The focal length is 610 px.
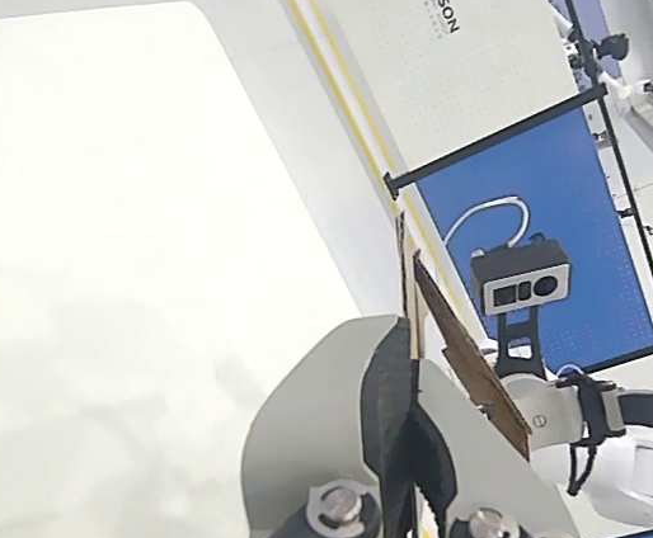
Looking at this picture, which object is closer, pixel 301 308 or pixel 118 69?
pixel 118 69

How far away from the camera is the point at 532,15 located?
286.1 centimetres

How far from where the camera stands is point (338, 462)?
0.328 feet

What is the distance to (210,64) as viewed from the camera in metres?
0.732

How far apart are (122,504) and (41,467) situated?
0.062 meters

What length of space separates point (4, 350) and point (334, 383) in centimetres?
31.6

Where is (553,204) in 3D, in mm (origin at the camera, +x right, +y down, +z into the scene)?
(1187, -346, 3158)

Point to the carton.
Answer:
[452,335]

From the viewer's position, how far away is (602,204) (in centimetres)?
307.4

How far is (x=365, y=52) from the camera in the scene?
319.8 centimetres

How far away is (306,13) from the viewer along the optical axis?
317.3 cm

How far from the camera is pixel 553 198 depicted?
10.331ft

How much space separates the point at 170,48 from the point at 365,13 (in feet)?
8.781

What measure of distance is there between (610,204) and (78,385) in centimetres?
314.3

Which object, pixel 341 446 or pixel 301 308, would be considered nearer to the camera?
pixel 341 446

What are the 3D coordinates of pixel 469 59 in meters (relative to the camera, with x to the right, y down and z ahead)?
(0.689, -1.008, 3.032)

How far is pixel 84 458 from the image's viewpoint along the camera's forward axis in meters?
0.382

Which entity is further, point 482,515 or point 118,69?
point 118,69
